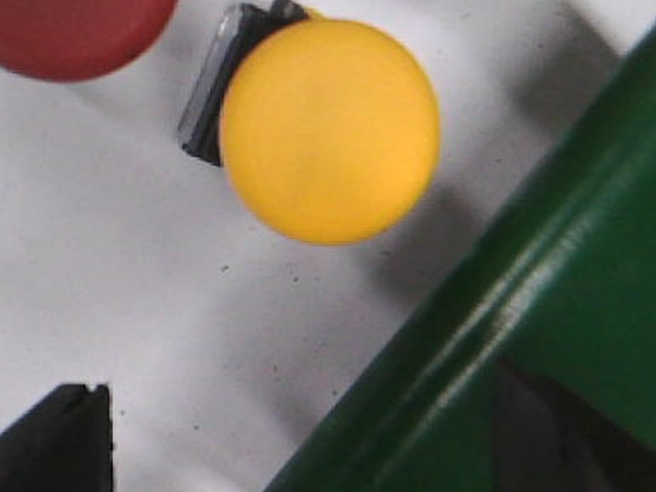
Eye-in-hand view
**Depth reading at the spot at (221, 52)?**
184 mm

**Less than 300 mm from the camera: is that where the spot at (479, 434) is? Reply YES or NO.**
YES

**Looking at this photo, what's the depth of the spot at (627, 255)?**
169 mm

**How much farther away does the spot at (547, 299) sit than the spot at (397, 69)?**
27 mm

**How far is the spot at (439, 284) from me, looking through this camera?**
173 mm

**How far from the camera would you say the spot at (415, 298) is?**
235 mm

